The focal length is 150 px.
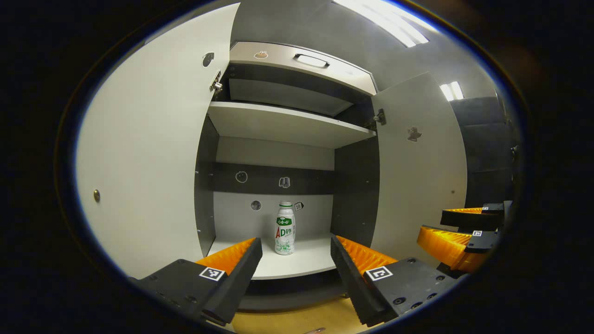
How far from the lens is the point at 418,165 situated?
27.0 cm

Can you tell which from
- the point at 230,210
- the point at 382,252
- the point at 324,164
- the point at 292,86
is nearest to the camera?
the point at 382,252

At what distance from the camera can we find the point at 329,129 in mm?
415

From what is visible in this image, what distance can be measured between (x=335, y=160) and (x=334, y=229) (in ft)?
1.149

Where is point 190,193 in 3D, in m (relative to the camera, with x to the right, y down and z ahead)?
(-0.185, 0.046, 0.209)

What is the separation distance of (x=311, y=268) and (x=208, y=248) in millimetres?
301

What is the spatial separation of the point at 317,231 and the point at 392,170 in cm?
43.7

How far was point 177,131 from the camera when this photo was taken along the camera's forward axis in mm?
149

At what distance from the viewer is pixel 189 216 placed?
0.197 m

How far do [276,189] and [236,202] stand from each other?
0.164 meters

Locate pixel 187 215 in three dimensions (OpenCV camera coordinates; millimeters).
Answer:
(-185, 87, 192)

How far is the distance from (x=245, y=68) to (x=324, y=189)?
586 millimetres

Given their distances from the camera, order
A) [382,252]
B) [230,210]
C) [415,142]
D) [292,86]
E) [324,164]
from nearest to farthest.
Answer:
[415,142] < [382,252] < [292,86] < [230,210] < [324,164]

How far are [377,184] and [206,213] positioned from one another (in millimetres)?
525

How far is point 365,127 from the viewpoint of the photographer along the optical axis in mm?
462

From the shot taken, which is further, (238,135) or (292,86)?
(238,135)

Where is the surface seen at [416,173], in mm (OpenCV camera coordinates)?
(294, 11, 274)

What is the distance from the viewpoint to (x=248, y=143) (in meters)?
0.535

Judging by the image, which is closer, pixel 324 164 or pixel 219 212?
pixel 219 212

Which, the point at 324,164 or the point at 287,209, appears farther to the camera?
the point at 324,164

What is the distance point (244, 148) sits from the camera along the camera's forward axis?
0.530 meters

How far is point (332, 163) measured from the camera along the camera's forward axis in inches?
25.23

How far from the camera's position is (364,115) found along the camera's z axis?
46.1 centimetres
